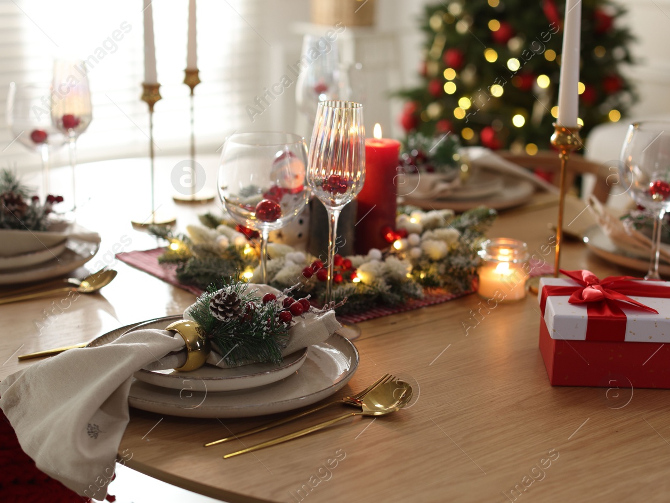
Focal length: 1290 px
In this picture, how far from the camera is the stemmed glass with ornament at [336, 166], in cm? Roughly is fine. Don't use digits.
One hundred fifty centimetres.
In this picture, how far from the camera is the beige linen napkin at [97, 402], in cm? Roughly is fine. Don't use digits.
One hundred twenty-eight centimetres.
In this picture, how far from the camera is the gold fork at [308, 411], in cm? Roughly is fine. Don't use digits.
One hundred thirty-five centimetres.
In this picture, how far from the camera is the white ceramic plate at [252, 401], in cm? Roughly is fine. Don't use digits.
One hundred thirty-three centimetres.
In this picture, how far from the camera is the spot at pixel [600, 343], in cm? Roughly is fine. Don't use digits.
One hundred forty-two centimetres.
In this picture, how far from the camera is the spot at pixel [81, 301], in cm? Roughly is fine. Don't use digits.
One hundred sixty-six centimetres.
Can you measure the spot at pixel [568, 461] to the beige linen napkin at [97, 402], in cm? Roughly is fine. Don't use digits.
Forty-seven centimetres.
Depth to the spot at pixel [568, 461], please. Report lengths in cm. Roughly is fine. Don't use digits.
One hundred twenty-seven centimetres.
